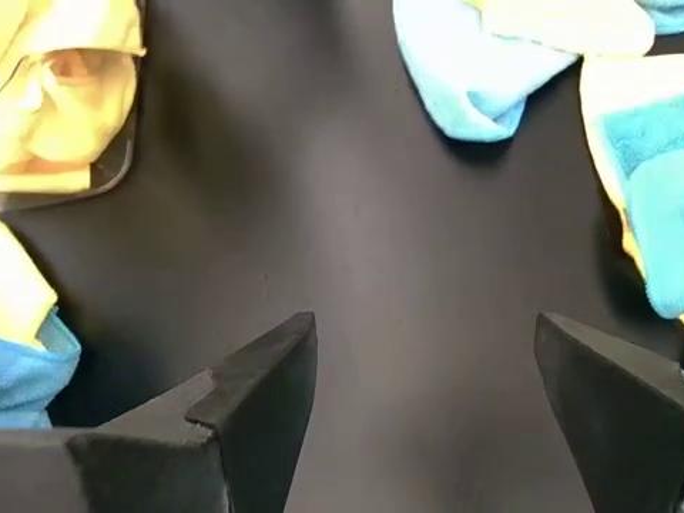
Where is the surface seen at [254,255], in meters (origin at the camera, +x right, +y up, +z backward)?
(-0.057, 0.000, -0.313)

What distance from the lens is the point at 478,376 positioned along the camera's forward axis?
25.3cm

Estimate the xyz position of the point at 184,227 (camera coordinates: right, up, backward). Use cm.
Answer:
(-10.8, 2.0, -33.3)

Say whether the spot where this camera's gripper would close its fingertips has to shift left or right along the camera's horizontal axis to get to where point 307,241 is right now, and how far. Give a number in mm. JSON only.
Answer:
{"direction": "left", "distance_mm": 43}

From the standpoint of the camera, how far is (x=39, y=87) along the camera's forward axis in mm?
294

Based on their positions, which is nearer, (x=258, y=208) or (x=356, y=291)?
(x=356, y=291)

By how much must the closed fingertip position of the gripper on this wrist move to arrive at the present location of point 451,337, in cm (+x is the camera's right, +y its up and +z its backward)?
(4.3, -2.7, -15.7)

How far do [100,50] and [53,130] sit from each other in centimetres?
6.2

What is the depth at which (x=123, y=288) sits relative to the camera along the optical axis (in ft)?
1.075

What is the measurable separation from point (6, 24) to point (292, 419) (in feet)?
1.020

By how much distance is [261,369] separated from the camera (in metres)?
0.077

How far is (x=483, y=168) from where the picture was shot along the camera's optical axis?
0.295m

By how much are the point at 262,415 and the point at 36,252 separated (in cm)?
35.0

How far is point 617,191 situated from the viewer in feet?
0.841

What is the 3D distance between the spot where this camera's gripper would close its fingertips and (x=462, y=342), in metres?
0.164

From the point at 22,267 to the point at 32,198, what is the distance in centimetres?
6.5

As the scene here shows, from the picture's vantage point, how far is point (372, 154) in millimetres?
318

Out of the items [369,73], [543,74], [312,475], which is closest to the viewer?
[312,475]

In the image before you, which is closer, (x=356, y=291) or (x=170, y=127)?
(x=356, y=291)

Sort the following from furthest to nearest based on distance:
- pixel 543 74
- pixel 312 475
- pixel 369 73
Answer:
1. pixel 369 73
2. pixel 543 74
3. pixel 312 475

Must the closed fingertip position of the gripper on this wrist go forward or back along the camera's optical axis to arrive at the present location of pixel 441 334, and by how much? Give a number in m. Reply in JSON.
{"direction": "forward", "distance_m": 0.158}

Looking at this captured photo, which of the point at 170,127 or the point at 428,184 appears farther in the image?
the point at 170,127

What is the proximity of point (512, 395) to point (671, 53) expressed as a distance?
0.253 meters

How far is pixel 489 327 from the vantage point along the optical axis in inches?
10.28

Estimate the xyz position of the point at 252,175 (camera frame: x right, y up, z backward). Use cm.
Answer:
(-6.2, 5.7, -33.5)

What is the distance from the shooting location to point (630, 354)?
0.077 metres

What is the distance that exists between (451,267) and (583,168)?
10.6 centimetres
